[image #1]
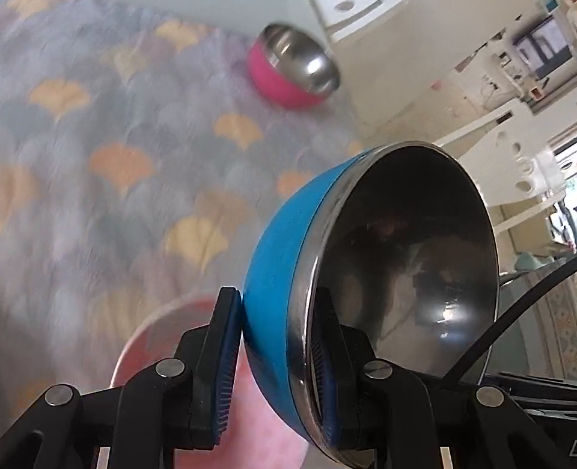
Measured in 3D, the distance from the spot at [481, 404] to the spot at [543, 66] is 494.5 cm.
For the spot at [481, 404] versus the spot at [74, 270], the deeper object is the spot at [74, 270].
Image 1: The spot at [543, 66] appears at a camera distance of 336.7 cm.
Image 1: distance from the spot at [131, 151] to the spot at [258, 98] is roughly 18.4 cm
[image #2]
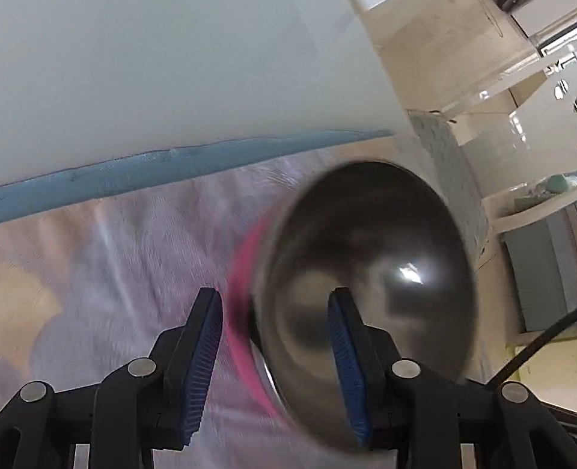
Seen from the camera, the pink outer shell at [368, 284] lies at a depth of 17.5 cm.
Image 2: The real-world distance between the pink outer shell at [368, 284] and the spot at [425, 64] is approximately 241.1 cm.
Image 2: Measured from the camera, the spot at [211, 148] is 17.9 cm away.
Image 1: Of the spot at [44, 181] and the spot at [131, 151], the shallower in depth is the spot at [44, 181].
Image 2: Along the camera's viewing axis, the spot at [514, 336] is 166.8 cm out.
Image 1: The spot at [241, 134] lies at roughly 38.5 cm from the camera.
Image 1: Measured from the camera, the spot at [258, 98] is 42.4 cm away.
